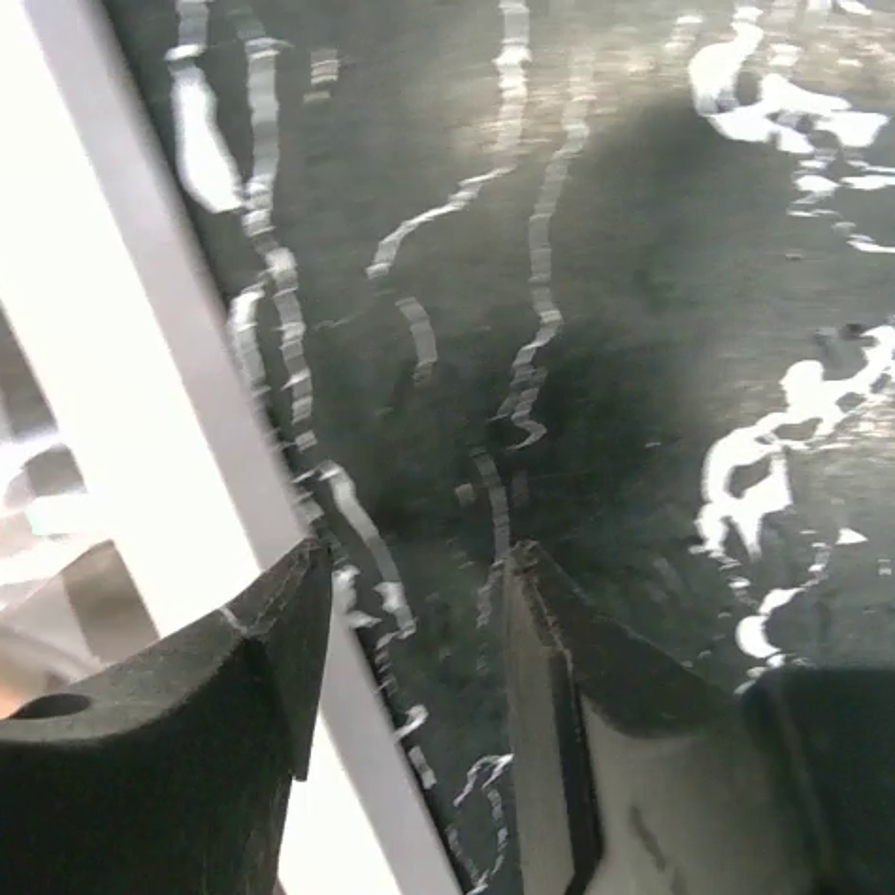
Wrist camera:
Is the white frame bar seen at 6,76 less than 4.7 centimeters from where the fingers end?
no
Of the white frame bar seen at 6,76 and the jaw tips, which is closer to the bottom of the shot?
the jaw tips
